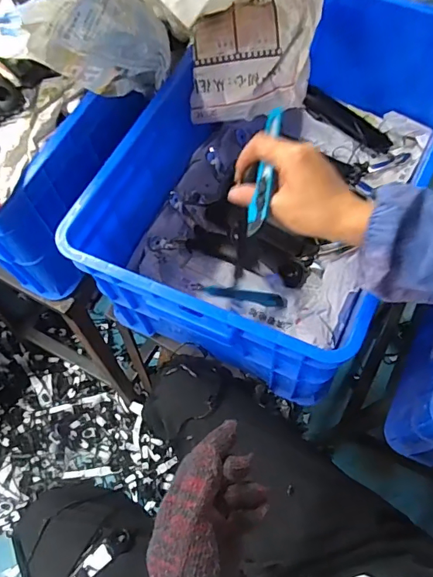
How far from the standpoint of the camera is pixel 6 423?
1081 millimetres

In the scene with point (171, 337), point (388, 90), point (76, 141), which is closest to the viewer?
point (76, 141)

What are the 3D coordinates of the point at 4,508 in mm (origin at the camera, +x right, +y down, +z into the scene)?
(-504, 526, 1033)

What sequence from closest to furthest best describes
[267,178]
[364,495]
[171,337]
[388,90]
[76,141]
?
[267,178] < [364,495] < [76,141] < [171,337] < [388,90]

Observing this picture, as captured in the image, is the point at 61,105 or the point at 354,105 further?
the point at 354,105

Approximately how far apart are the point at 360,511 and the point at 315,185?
35.7cm

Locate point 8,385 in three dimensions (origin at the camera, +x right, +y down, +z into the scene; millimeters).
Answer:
(-527, 250, 1138)

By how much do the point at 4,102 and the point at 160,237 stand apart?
10.07 inches

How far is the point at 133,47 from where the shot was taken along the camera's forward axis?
1.769 feet

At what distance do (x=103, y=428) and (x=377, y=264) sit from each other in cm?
90.7

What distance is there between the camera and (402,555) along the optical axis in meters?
0.444

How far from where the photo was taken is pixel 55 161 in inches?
21.93

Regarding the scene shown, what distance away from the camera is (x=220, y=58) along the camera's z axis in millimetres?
624

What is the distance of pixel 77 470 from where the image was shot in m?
1.066

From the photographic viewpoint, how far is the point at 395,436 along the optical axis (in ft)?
1.972

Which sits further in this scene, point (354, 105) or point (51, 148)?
point (354, 105)

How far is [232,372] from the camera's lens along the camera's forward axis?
643 mm

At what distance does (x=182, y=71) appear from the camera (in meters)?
0.617

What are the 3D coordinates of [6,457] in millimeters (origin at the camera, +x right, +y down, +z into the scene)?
(-509, 412, 1064)

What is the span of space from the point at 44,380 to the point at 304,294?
0.776 metres

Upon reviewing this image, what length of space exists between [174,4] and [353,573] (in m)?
0.549

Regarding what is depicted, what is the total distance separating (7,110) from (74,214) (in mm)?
203

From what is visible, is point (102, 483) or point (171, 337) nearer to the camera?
point (171, 337)
